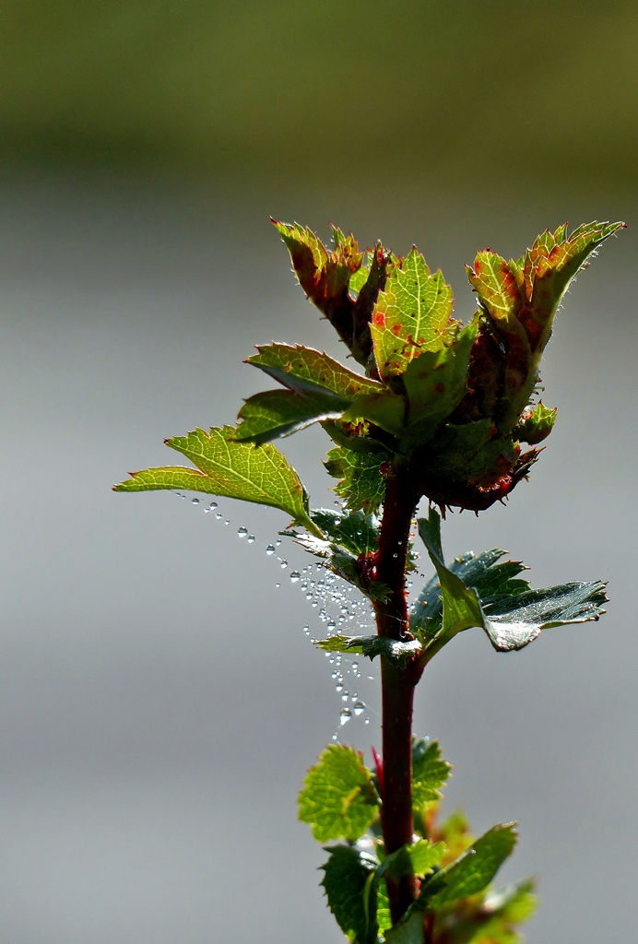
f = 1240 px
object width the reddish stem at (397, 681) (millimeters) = 4
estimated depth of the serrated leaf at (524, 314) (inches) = 5
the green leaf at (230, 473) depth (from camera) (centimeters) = 13
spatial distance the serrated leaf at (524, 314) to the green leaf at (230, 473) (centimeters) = 4
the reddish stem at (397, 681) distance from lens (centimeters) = 13
